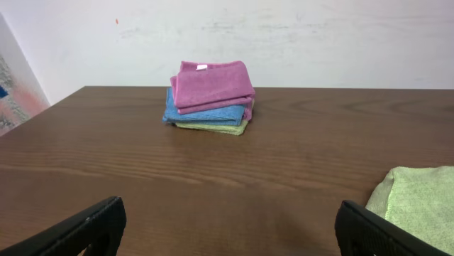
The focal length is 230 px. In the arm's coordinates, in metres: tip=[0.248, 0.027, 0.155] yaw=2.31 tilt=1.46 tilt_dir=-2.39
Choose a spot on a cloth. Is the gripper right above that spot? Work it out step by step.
Cloth: at (412, 198)
Spot straight below the gripper: below the image
Offset right in the image ≈ 0.219 m
Offset up in the image ≈ 0.130 m
Image right, in the arm's axes = (cos(yaw), sin(yaw)) = (cos(2.31), sin(2.31)) = (-0.674, 0.739)
Image up, in the arm's axes = (-sin(yaw), cos(yaw)) = (-0.739, -0.674)
Move = offset right × image right + offset up × image up = 0.219 × (-0.674, 0.739) + 0.130 × (-0.739, -0.674) = (-0.244, 0.074) m
Goal = tip + move = (0.248, 0.027) + (-0.244, 0.074) = (0.004, 0.101) m
Length of the move = √((-0.244)² + 0.074²) = 0.255 m
Lined up (within 0.02 m)? 0.255 ≥ 0.02, so no
